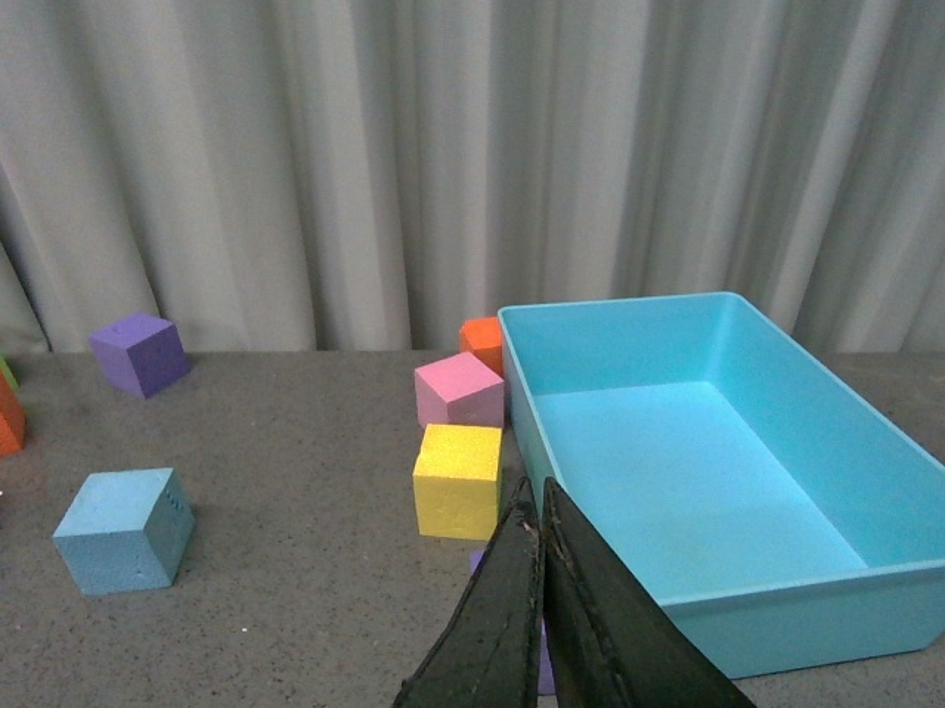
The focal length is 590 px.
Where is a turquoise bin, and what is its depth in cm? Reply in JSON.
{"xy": [770, 508], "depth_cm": 46.2}
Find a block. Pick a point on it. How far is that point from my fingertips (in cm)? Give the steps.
Where the fingertips would meet: at (519, 493), depth ≈ 10.0 cm
Block: at (126, 527), depth ≈ 37.6 cm
Forward = object depth - fingertip depth = 37.6 - 10.0 = 27.6 cm
Right of the fingertips ≈ -23.2 cm
Down from the fingertips ≈ 8.5 cm
Total distance = √(forward² + right² + down²) = √(27.6² + (-23.2)² + 8.5²) = 37.0 cm
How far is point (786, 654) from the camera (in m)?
0.335
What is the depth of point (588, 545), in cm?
8.1
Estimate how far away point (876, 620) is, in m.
0.324
